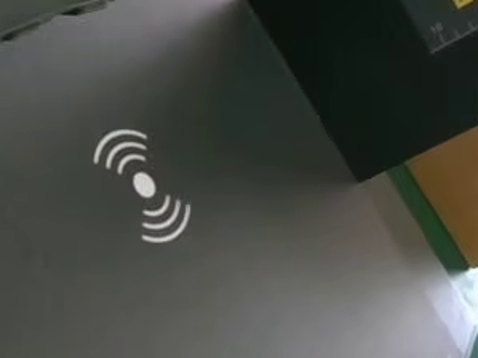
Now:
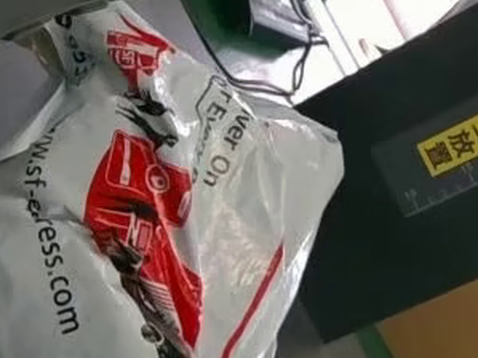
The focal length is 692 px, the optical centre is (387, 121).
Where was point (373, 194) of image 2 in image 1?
[398, 30]
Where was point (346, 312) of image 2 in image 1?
[377, 151]
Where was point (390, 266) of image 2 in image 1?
[419, 103]
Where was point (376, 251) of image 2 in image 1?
[404, 89]
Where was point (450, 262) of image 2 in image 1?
out of view
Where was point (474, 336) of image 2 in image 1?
out of view
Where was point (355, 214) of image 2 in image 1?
[381, 53]
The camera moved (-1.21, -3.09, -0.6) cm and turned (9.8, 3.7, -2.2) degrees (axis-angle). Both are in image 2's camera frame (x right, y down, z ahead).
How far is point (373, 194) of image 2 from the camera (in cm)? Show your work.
In image 1: (398, 30)
Lens distortion: small
Corrected for the turn = (398, 30) rotated by (-9.8, -3.7, 2.2) degrees = (354, 149)
Shift in y = 149 - 194 = -45 px
Pixels from centre = 149 - 121 = 28 px
Depth = (focal length * move down - pixels from centre * move ahead) / shift = (692 * (-3.09) - 28 * (-0.6)) / (-45) = (-2138.28 - (-16.8)) / (-45) = -2121.48 / (-45) = 47.1 cm
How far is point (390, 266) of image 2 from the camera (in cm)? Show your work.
In image 1: (419, 103)
Lens distortion: small
Corrected for the turn = (419, 103) rotated by (-9.8, -3.7, 2.2) degrees = (373, 222)
Shift in y = 222 - 266 = -44 px
Pixels from centre = 222 - 121 = 101 px
Depth = (focal length * move down - pixels from centre * move ahead) / shift = (692 * (-3.09) - 101 * (-0.6)) / (-44) = (-2138.28 - (-60.6)) / (-44) = -2077.68 / (-44) = 47.2 cm
